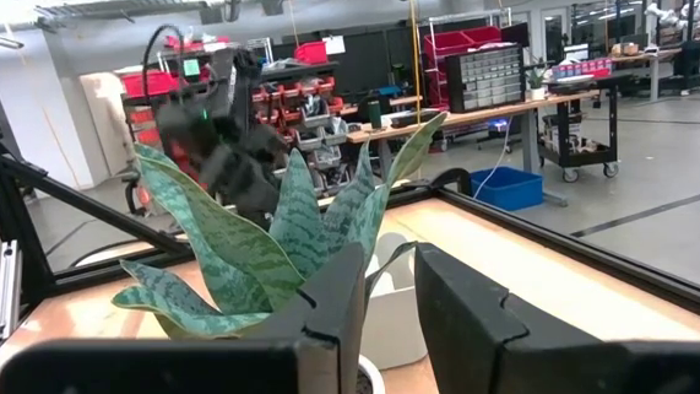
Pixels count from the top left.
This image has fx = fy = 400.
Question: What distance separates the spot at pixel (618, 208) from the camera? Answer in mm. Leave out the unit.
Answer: 2588

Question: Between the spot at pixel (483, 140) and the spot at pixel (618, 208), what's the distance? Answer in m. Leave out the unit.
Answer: 2.339

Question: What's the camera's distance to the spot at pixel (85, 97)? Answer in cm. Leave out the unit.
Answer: 485.2

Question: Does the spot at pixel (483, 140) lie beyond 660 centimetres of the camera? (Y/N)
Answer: N.

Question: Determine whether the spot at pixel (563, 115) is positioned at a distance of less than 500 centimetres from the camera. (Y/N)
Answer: Y.

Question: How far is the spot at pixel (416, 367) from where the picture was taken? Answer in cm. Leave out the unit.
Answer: 35.9

